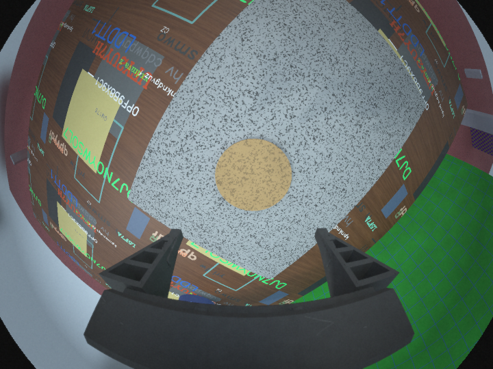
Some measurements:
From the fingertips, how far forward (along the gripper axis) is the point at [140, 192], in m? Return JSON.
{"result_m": 0.104}

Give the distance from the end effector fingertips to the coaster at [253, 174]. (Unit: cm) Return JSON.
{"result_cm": 10.2}

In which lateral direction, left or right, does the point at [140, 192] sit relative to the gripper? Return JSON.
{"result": "left"}

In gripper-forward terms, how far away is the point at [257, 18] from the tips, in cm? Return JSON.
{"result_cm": 11.8}

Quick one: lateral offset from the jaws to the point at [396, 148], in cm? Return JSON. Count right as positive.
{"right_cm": 21.5}

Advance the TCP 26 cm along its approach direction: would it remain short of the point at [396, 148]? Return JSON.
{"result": false}

